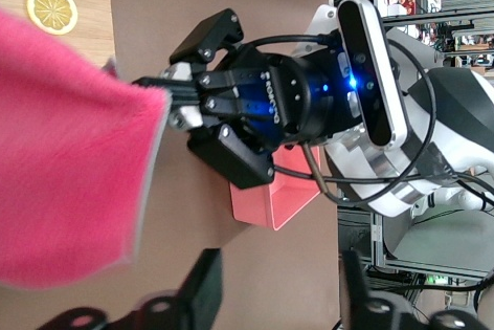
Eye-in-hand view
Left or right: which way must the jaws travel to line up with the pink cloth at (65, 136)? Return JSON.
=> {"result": "left"}
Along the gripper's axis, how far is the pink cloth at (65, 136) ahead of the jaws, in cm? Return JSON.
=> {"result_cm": 2.4}
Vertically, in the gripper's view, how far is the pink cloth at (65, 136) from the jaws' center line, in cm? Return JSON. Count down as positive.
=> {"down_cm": -5.2}
